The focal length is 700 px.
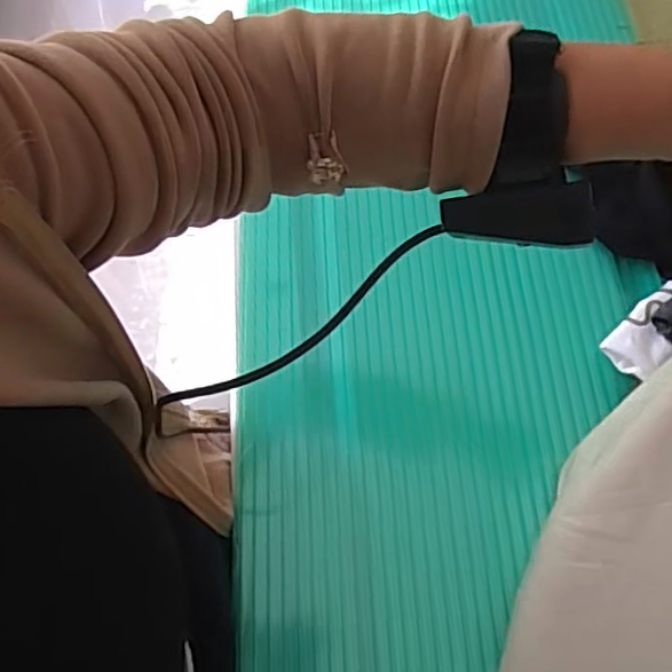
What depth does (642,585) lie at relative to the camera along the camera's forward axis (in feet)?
1.352

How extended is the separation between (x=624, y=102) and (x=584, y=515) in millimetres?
250

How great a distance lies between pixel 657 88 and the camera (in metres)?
0.299

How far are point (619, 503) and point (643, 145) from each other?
0.208m

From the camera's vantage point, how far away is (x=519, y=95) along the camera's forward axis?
313 millimetres

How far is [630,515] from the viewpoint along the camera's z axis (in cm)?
42.2

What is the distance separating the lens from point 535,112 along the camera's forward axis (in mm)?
315

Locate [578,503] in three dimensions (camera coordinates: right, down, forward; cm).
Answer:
(14.5, 9.7, 44.8)

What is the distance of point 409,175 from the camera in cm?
35.0

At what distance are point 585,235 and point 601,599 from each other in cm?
21.7

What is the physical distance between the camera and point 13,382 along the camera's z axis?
0.819 ft

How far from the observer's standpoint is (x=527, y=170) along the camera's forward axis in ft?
1.101

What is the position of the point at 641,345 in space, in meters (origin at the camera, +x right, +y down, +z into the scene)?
(0.237, 0.003, 0.567)

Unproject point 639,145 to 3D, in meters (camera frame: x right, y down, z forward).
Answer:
(0.141, -0.091, 0.328)

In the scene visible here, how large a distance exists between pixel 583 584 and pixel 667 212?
33.2 centimetres

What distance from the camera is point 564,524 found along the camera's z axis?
0.453 m

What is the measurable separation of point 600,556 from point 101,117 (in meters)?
0.365

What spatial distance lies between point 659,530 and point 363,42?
0.305 meters
